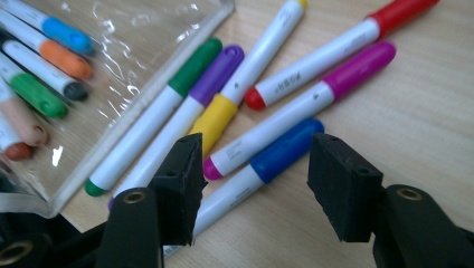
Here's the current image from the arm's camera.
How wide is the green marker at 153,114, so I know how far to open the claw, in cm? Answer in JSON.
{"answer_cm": 1.5}
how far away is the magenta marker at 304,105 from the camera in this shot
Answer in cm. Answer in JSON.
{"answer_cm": 14.2}
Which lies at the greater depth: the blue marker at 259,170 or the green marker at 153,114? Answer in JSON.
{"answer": "green marker"}
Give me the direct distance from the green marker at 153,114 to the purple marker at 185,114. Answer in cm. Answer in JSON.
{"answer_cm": 2.3}
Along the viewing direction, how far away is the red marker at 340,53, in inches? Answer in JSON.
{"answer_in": 5.8}
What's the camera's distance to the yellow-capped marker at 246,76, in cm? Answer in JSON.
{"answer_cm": 15.5}
